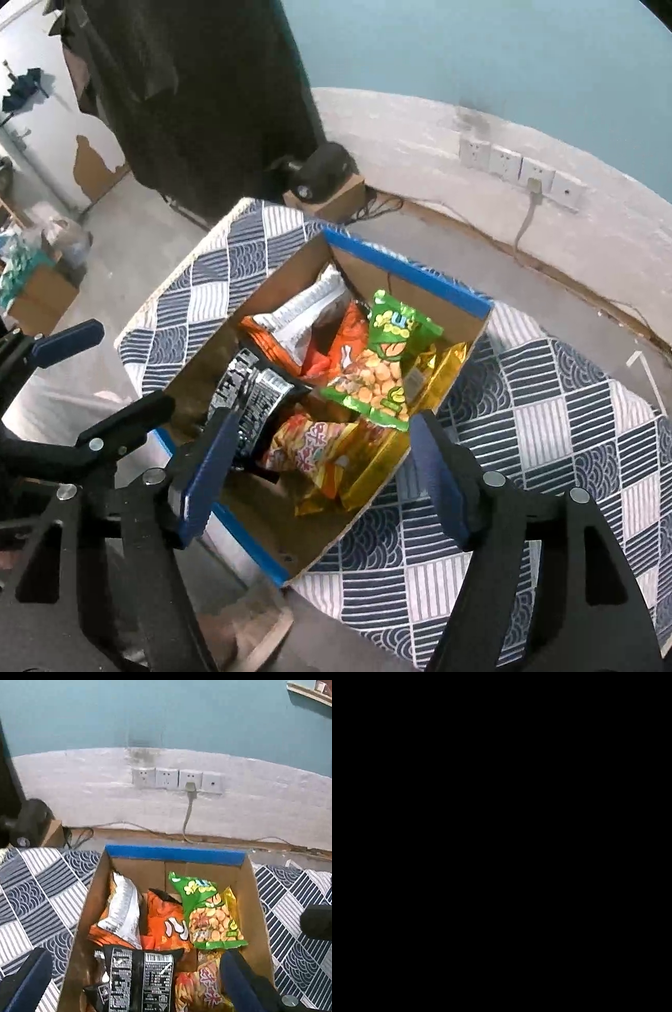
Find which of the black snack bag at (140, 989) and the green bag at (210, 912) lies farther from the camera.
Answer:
It would be the green bag.
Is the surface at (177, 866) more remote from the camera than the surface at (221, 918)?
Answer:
yep
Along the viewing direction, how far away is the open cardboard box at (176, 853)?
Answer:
Around 0.375 m.
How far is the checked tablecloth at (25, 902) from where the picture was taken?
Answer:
The depth is 0.408 m.
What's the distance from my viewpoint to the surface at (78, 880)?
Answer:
Somewhere near 0.450 m.
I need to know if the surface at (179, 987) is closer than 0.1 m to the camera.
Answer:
nope
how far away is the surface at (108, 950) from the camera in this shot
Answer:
Estimated at 0.241 m.
